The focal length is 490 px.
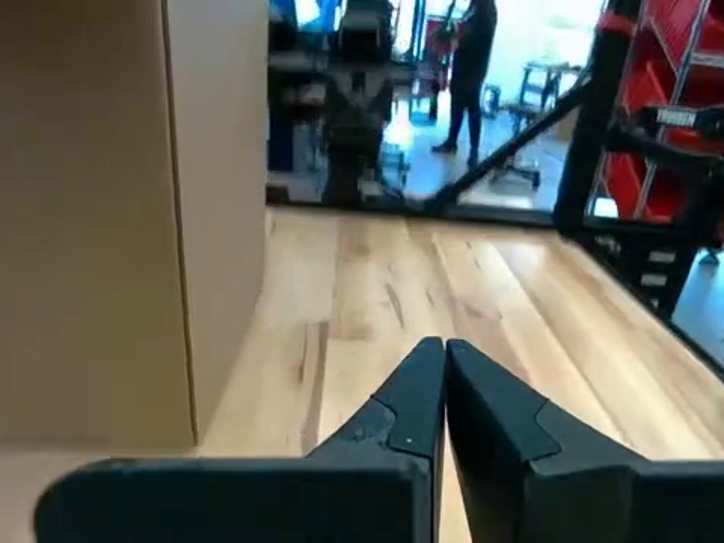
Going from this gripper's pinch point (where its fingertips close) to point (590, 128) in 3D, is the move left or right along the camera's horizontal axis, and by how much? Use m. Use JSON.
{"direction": "right", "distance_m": 0.327}

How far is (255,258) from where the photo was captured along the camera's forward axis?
1.466 feet

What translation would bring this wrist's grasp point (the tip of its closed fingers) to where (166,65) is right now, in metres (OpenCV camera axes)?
(-0.103, -0.108, 0.109)

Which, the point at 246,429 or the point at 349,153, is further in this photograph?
the point at 349,153

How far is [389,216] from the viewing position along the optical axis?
2.490ft

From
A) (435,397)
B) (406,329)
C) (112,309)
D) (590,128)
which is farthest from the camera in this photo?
(590,128)

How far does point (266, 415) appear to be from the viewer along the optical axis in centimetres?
34.3

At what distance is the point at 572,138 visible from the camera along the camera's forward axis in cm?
72.6

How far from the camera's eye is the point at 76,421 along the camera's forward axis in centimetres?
29.2

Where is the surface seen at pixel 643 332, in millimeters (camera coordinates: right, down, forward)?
(300, 65, 495)

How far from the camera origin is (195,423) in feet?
0.991

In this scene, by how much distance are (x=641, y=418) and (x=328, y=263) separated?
1.189ft

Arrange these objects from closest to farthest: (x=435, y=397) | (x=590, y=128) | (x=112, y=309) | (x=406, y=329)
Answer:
(x=435, y=397), (x=112, y=309), (x=406, y=329), (x=590, y=128)

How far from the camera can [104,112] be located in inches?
8.63

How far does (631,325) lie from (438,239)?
28.4cm

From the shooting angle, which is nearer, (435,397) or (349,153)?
(435,397)

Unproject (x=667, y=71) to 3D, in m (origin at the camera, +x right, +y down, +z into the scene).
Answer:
(1.349, -0.885, 2.041)

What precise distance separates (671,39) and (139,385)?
8.154ft

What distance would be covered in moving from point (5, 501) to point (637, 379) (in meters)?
0.456

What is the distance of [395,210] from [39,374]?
1.844ft

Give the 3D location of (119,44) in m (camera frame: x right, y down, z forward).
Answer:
(-0.099, -0.093, 0.208)

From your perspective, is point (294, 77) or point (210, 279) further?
point (294, 77)

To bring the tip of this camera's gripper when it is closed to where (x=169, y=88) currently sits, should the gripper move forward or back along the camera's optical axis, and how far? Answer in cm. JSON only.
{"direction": "forward", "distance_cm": 11.3}

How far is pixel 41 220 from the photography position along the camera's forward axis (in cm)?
23.8

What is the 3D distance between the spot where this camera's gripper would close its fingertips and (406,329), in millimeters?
357

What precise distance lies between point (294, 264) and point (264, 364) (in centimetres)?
19.4

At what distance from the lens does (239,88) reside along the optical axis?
1.094 ft
